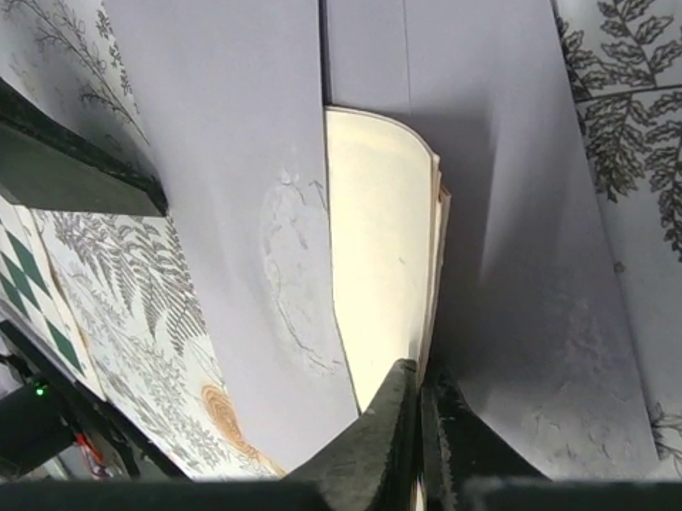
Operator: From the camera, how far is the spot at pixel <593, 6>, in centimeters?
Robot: About 8.5 cm.
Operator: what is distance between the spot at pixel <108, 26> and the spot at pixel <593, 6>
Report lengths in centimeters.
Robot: About 14.9 cm.
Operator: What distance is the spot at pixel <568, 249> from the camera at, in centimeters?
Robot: About 10.5 cm.
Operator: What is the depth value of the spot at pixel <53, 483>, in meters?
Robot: About 0.035 m.
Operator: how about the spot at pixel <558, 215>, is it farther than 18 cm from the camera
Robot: No.
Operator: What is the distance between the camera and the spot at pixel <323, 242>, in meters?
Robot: About 0.158 m.
